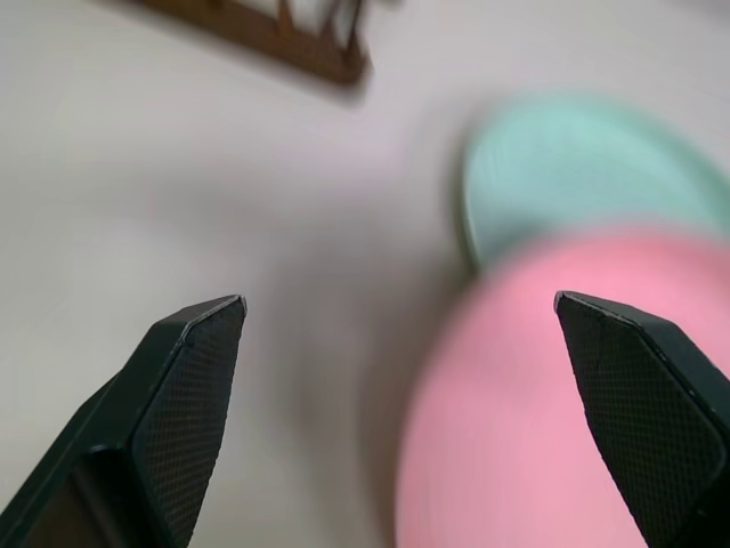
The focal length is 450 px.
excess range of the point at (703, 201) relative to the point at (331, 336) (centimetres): 10
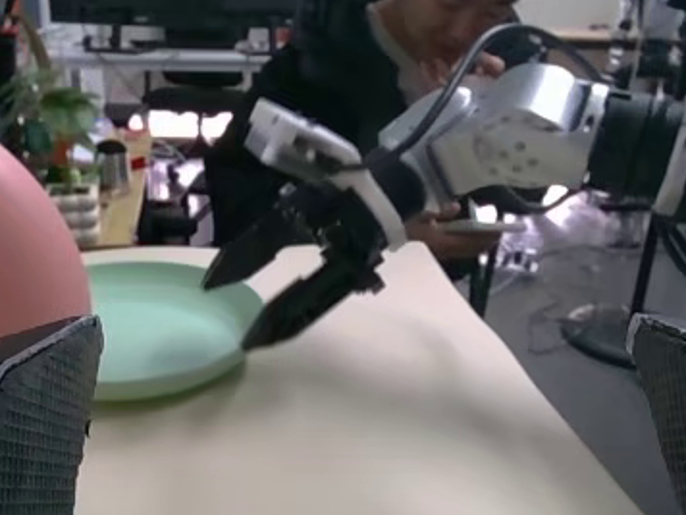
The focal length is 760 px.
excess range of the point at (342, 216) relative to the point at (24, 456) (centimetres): 38
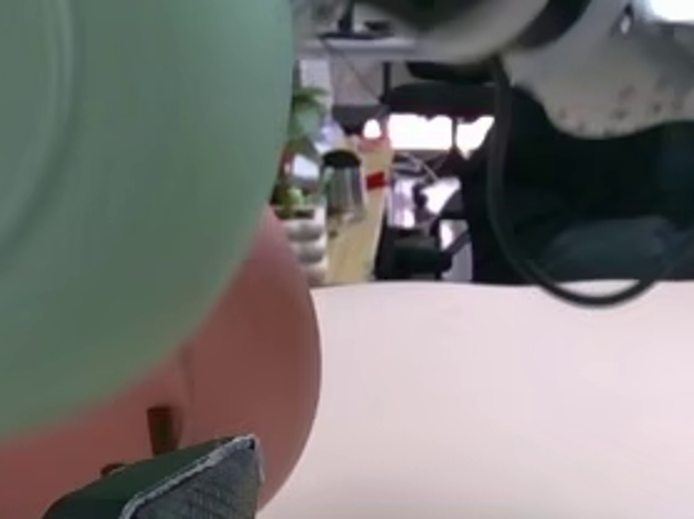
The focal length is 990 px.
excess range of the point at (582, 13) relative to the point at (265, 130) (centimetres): 11
